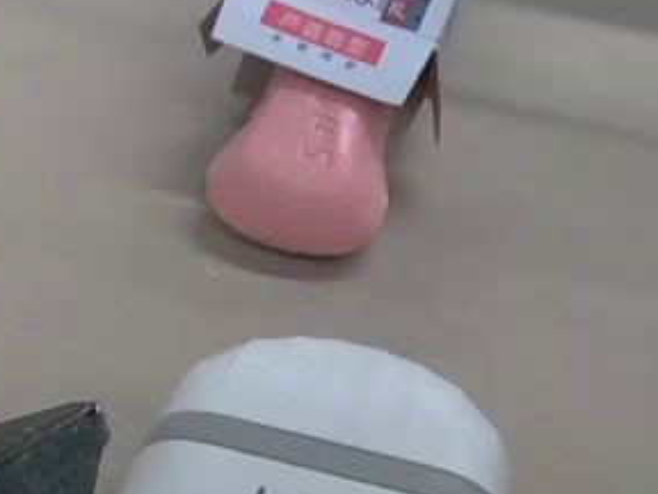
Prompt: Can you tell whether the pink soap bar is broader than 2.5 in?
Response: No

